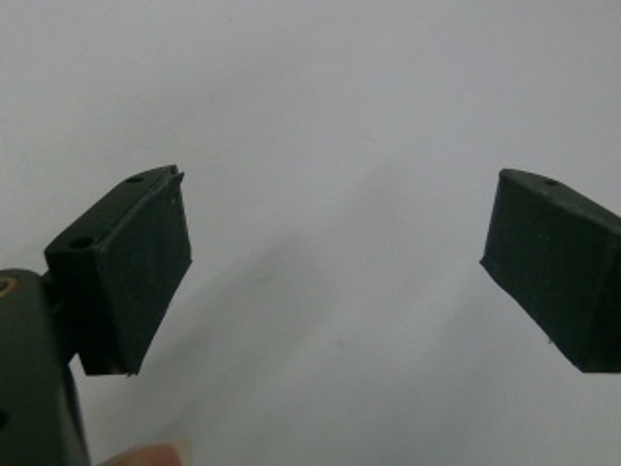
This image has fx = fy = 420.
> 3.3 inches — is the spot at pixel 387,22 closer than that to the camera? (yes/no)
No
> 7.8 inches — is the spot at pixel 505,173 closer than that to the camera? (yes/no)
Yes
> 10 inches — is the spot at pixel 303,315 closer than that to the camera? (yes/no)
Yes
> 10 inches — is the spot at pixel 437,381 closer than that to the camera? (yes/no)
Yes
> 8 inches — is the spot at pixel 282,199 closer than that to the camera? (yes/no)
Yes
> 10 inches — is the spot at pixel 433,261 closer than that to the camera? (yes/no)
Yes
